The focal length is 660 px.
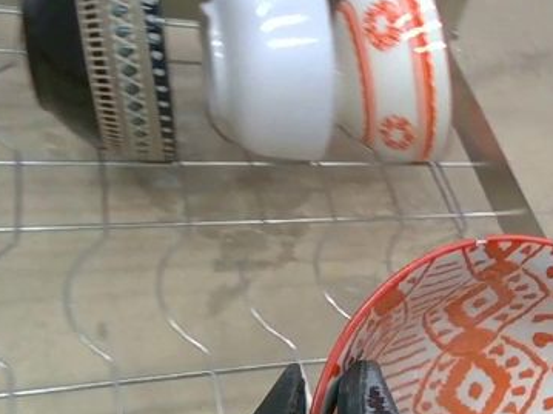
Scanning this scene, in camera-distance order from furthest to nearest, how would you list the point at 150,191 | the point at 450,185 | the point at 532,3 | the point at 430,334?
the point at 532,3 > the point at 450,185 > the point at 150,191 > the point at 430,334

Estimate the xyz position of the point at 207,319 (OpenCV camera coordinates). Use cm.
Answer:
(-3.5, 5.9, 35.3)

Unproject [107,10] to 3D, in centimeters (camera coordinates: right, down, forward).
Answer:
(-6.9, -8.1, 29.5)

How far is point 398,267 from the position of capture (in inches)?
15.65

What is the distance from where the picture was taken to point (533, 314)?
16.3 cm

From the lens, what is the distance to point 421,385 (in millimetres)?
164

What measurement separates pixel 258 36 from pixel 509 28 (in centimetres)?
37.8

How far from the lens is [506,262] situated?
6.13 inches

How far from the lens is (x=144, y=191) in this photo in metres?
0.404

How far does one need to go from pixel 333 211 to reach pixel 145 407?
0.553ft

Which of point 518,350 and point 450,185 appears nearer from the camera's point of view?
point 518,350

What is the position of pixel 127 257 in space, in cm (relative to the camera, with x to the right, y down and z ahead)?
(-7.9, 2.8, 37.1)

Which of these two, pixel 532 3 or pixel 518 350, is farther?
pixel 532 3

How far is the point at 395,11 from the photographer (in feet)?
1.106

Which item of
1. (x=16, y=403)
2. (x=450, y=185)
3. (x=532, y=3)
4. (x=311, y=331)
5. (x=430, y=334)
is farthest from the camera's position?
(x=532, y=3)

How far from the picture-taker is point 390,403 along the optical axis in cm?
11.1

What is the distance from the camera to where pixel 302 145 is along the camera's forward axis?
345 millimetres

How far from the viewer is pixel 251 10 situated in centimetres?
32.4

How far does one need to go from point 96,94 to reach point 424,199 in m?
0.225

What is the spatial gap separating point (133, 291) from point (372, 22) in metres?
0.185

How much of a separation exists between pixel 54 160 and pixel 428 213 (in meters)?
0.230

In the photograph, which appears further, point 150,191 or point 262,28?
point 150,191

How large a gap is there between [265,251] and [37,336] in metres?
0.127
